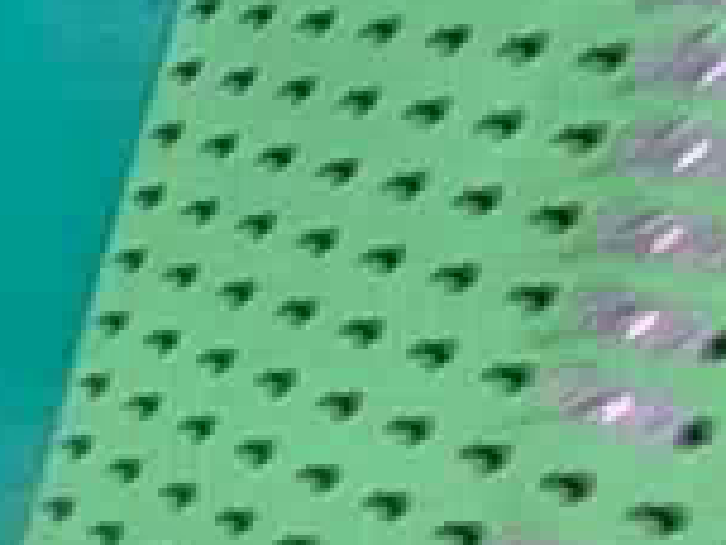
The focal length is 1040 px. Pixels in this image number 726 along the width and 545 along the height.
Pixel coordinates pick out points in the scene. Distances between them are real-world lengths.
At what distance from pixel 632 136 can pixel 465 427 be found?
0.199m

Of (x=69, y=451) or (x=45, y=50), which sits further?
(x=69, y=451)

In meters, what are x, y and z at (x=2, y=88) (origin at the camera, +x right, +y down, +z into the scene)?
(-0.240, -0.123, 0.657)

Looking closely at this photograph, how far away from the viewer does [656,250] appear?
2.036 ft

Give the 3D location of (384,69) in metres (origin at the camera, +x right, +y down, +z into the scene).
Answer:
(0.011, -0.137, 0.712)

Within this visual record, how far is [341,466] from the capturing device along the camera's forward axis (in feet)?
2.242

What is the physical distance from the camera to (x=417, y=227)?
0.686m

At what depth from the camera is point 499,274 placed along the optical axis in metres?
0.661

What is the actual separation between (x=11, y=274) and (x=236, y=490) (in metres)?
0.219

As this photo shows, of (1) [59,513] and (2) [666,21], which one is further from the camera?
(1) [59,513]

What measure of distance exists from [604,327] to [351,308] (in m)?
0.161

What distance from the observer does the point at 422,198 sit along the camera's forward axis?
0.686 m

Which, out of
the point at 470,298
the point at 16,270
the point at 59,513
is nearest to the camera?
the point at 470,298

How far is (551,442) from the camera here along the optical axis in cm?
63.4

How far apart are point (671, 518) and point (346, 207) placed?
0.272 meters

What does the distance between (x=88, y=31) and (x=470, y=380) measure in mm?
355

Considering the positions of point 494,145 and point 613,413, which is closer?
point 613,413

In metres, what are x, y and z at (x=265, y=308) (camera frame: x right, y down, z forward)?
(-0.070, 0.025, 0.723)

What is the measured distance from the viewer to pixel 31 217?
0.710m

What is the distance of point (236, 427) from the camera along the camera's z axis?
28.26 inches

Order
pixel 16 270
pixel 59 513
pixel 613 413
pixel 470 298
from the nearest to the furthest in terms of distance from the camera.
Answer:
pixel 613 413 → pixel 470 298 → pixel 16 270 → pixel 59 513

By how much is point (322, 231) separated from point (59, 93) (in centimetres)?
20.8

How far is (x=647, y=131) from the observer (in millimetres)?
639
